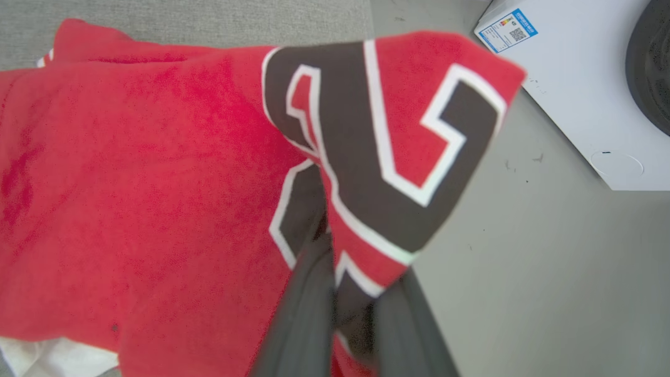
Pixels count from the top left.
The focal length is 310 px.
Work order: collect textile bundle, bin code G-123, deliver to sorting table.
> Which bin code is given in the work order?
The bin code is G-123.
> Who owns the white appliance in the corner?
Can't tell from the photo.
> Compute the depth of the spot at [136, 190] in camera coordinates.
I'd estimate 0.14 m.
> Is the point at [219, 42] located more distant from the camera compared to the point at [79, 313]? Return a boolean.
true
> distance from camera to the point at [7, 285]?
That's 0.12 m.
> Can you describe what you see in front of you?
A piece of red fabric with black and white geometric patterning is bunched up between the dark gripper fingers, with more of it spread over a grey surface. Below is a plain grey floor, and part of a white object with a dark round part shows at the upper right.
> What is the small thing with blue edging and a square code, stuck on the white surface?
A label with a QR code.
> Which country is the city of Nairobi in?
Kenya.
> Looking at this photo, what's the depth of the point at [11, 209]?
About 0.13 m from the camera.
